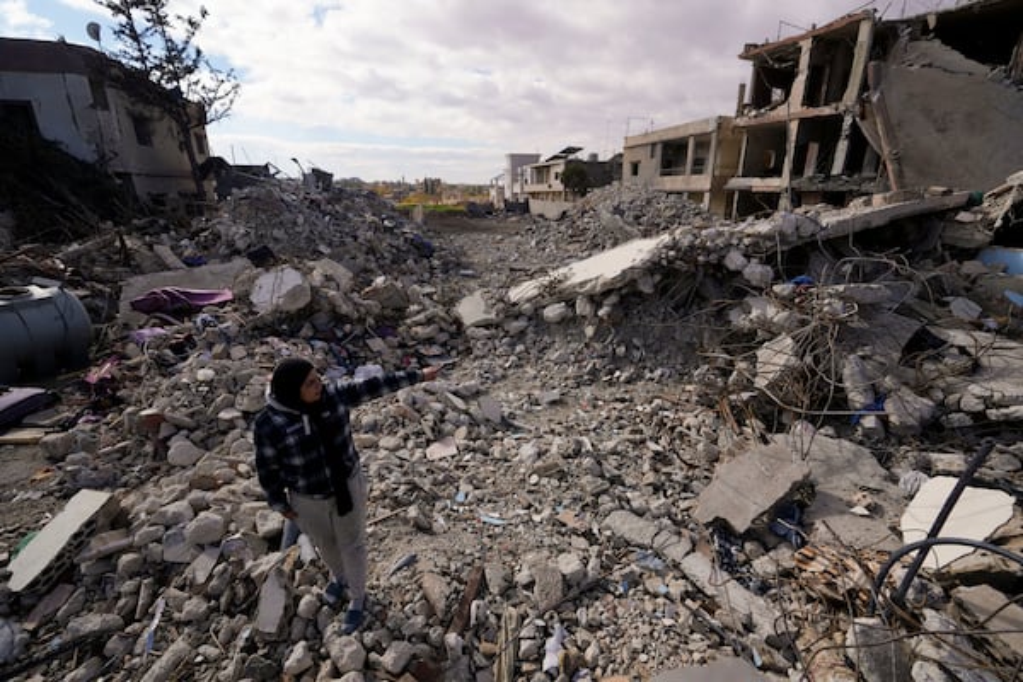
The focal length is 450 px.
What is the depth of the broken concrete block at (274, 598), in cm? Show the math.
Edge pixels: (280, 567), (264, 638)
Actual span ≈ 36.2 cm
Span in the image = √((280 − 264)² + (638 − 567)²) = 73 px
Distance from the camera = focal length × actual span ÷ span in the image = 450 × 36.2 ÷ 73 = 223.2 cm
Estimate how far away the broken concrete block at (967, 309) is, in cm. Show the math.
Edge pixels: (949, 302), (980, 316)
Actual span ≈ 35.5 cm
Span in the image = √((980 − 949)² + (316 − 302)²) = 34 px
Distance from the camera = focal length × actual span ÷ span in the image = 450 × 35.5 ÷ 34 = 469.9 cm
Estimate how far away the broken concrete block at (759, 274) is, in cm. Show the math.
Edge pixels: (742, 274), (774, 274)
Actual span ≈ 35.0 cm
Span in the image = 774 − 742 = 32 px
Distance from the camera = focal length × actual span ÷ span in the image = 450 × 35.0 ÷ 32 = 492.2 cm
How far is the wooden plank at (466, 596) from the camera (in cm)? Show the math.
Edge pixels: (481, 564), (455, 633)
Actual span ≈ 38.6 cm
Span in the image = √((481 − 455)² + (633 − 564)²) = 74 px
Distance from the camera = focal length × actual span ÷ span in the image = 450 × 38.6 ÷ 74 = 234.7 cm
